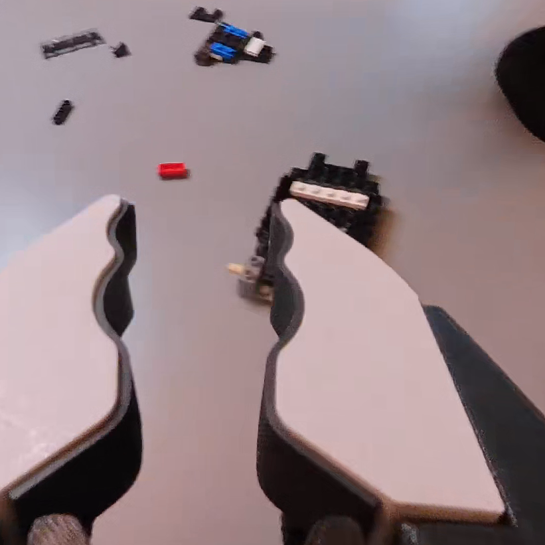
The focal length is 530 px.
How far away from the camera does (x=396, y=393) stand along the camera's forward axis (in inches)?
3.17

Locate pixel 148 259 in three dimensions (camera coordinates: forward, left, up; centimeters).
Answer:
(26.9, 6.7, 0.8)

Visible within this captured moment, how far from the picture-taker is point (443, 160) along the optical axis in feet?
1.044

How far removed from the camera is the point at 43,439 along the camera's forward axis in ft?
0.218

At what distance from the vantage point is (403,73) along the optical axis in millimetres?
374

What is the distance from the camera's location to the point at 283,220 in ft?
0.387

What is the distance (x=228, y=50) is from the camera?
377 millimetres

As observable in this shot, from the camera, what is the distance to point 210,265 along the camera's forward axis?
0.881 feet

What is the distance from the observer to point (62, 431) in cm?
6.8

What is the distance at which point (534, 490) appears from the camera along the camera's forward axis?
7.0 centimetres
